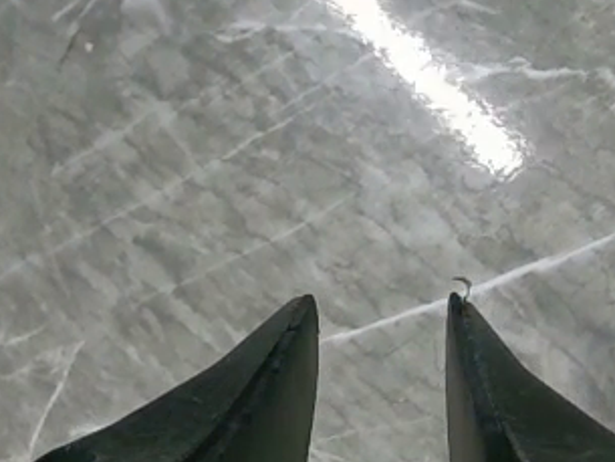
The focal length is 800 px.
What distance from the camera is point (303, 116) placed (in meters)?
0.266

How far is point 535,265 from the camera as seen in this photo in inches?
8.94

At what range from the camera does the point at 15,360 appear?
1.285 feet

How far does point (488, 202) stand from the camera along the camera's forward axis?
232 mm

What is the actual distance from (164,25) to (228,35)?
0.031 m

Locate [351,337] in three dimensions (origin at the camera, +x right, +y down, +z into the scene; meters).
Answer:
(0.016, 0.036, 0.272)

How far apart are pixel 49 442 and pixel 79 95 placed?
0.167 metres

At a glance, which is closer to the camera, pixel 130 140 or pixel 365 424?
pixel 365 424

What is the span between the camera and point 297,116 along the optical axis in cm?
26.7

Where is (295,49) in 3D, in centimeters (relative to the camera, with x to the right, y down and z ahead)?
(-0.3, -6.0, 26.3)

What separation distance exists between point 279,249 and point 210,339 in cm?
5.3

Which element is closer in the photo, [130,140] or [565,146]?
[565,146]

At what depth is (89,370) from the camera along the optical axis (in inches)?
14.16

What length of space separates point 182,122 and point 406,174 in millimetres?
95

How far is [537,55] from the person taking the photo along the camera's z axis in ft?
0.705

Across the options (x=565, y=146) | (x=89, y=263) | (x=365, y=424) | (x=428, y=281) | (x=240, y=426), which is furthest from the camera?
(x=89, y=263)

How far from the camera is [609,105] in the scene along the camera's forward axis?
205mm

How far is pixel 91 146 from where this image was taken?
33.1 cm

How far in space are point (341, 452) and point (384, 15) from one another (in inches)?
5.98

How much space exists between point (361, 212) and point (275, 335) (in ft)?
0.452

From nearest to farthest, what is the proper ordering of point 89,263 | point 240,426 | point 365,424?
point 240,426 → point 365,424 → point 89,263

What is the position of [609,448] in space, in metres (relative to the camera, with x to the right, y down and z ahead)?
(0.031, 0.022, 0.077)

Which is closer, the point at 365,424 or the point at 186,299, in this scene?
the point at 365,424
